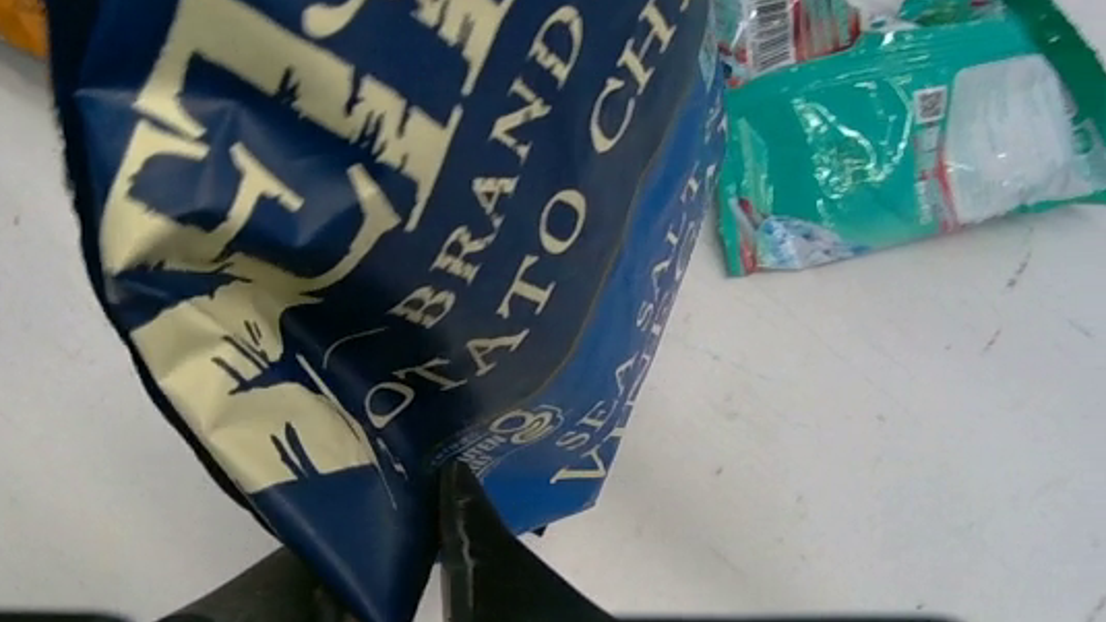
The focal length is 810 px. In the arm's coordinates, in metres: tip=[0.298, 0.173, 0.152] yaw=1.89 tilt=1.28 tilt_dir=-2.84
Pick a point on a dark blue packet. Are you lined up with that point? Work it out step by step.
Dark blue packet: at (389, 201)
Going straight down, the gripper lands at: (417, 480)
Gap right in the picture ≈ -0.005 m
Gap up in the picture ≈ 0.007 m
Picture right, in the arm's axes = (cos(yaw), sin(yaw)) = (cos(1.89), sin(1.89)) = (-0.314, 0.949)
Picture up, in the arm's axes = (-sin(yaw), cos(yaw)) = (-0.949, -0.314)
Move = gap right × picture right + gap up × picture up = -0.005 × (-0.314, 0.949) + 0.007 × (-0.949, -0.314) = (-0.005, -0.007) m
New position = tip + move = (0.298, 0.173) + (-0.005, -0.007) = (0.293, 0.166) m
Length of the move = √((-0.005)² + (-0.007)²) = 0.009 m
Lined up (within 0.02 m)? 0.009 < 0.02, so yes
